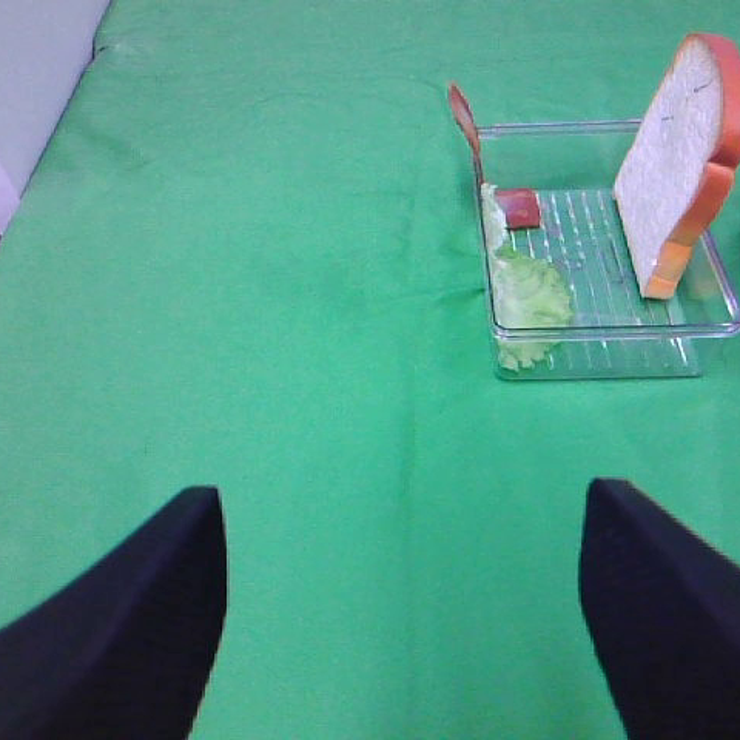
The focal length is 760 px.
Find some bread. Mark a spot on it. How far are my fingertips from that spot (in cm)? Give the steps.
Where the fingertips would meet: pixel (399, 536), depth ≈ 12.1 cm
Bread: pixel (674, 181), depth ≈ 44.2 cm
Forward = object depth - fingertip depth = 44.2 - 12.1 = 32.1 cm
Right of the fingertips ≈ 15.9 cm
Down from the fingertips ≈ -12.1 cm
Total distance = sqrt(forward^2 + right^2 + down^2) = sqrt(32.1^2 + 15.9^2 + (-12.1)^2) = 37.8 cm
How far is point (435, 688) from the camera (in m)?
0.34
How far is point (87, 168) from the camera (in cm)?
58.3
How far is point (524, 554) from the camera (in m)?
0.37
